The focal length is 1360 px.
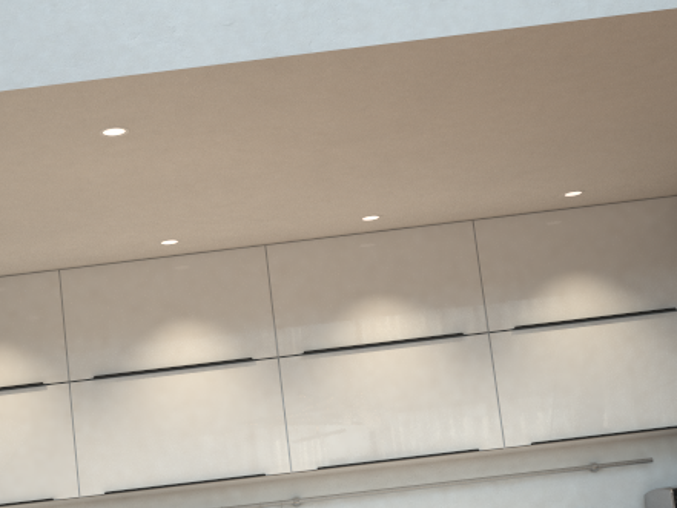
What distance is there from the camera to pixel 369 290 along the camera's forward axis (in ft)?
18.3

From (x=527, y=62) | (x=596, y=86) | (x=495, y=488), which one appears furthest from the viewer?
(x=495, y=488)

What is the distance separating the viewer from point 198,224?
5.18 meters

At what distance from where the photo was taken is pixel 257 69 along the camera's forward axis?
3670mm

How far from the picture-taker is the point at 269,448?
5.44 metres

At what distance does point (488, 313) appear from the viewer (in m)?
5.57

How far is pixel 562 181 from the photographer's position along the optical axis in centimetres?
524

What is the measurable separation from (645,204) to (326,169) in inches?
64.5

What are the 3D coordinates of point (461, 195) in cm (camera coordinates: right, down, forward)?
(47, -22, 525)

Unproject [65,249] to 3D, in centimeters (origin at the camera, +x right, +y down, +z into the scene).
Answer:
(-107, -2, 529)

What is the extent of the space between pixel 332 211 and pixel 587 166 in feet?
3.15

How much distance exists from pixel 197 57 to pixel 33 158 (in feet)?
2.69

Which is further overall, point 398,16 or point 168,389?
point 168,389

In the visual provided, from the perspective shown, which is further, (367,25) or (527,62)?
(527,62)

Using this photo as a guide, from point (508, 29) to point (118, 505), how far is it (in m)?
2.98

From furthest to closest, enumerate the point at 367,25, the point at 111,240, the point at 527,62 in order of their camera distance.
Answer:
the point at 111,240, the point at 527,62, the point at 367,25

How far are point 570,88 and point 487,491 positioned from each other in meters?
2.16

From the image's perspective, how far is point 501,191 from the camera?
526 cm

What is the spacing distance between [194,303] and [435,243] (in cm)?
102

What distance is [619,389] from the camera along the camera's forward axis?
550cm

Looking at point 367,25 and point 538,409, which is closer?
point 367,25

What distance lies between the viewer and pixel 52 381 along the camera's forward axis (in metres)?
5.49

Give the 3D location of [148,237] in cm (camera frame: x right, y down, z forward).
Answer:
(-74, -6, 526)
